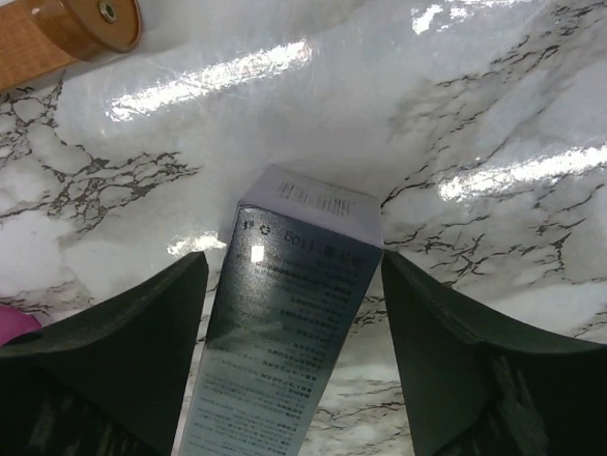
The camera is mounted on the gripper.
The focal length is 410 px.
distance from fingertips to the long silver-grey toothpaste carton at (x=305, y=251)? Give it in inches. 1.3 in
